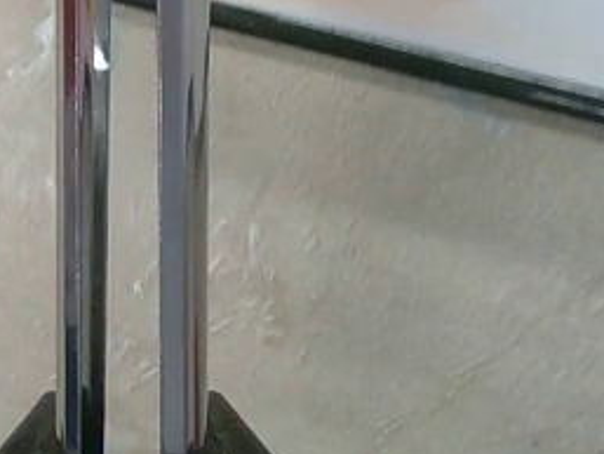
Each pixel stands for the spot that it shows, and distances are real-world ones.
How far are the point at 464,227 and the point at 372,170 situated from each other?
2.2cm

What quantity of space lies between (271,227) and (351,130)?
0.087ft

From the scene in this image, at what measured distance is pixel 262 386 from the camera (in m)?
0.215

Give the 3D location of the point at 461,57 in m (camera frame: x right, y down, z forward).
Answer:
(0.027, -0.029, 0.169)

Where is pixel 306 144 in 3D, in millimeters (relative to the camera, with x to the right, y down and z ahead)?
(0, -17, 194)

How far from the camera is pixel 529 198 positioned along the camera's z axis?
0.193 m

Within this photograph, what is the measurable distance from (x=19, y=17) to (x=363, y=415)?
11.6 centimetres

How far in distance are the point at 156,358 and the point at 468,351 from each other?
0.230ft

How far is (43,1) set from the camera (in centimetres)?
18.8

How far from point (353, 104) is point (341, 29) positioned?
2.3 cm

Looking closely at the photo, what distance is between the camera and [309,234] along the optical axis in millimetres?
201

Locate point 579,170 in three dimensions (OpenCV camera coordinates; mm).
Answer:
(52, -10, 191)

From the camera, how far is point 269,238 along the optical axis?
20.1cm

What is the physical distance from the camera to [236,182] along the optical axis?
198mm

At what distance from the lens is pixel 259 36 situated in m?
0.169

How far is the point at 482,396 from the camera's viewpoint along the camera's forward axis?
0.687 feet

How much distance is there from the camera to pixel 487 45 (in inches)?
6.81
